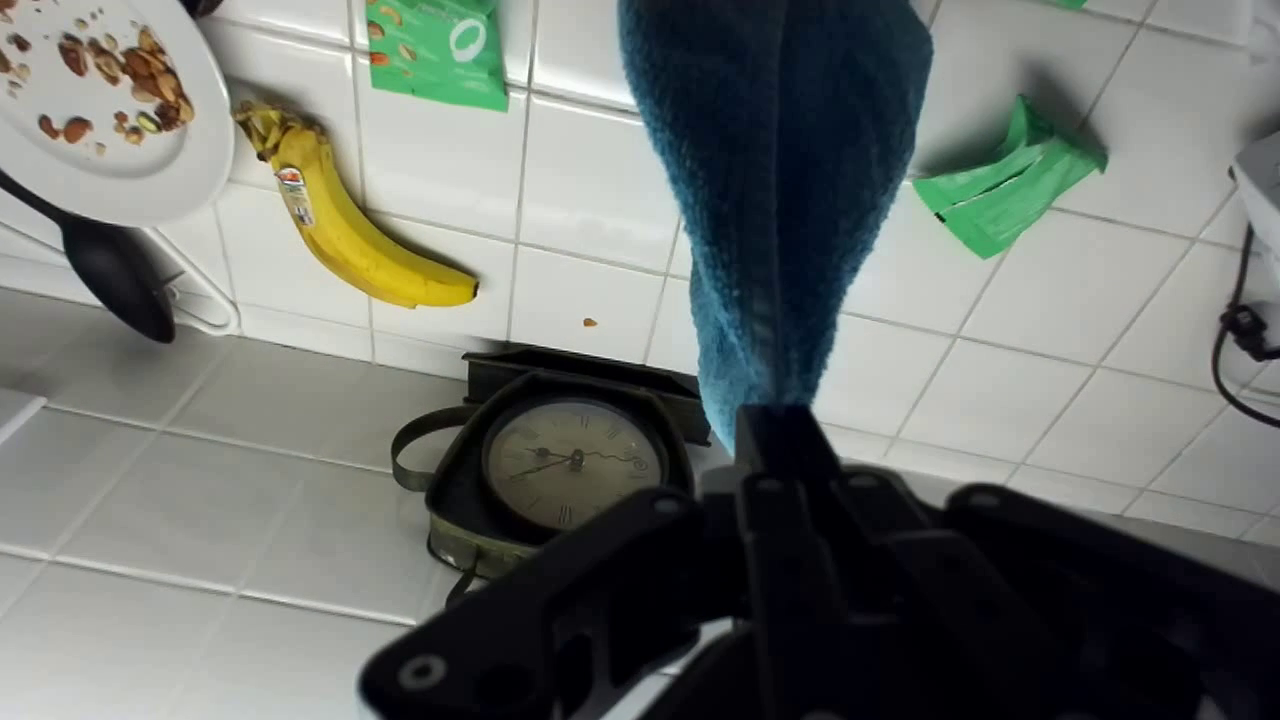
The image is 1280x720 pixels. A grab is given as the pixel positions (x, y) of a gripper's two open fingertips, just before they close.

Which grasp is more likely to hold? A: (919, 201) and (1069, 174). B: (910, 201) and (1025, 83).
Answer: B

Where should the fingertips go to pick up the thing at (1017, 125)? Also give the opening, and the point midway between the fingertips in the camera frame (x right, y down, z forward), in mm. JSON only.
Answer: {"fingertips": [[958, 136], [1050, 221]], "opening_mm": 90, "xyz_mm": [226, -116, 460]}

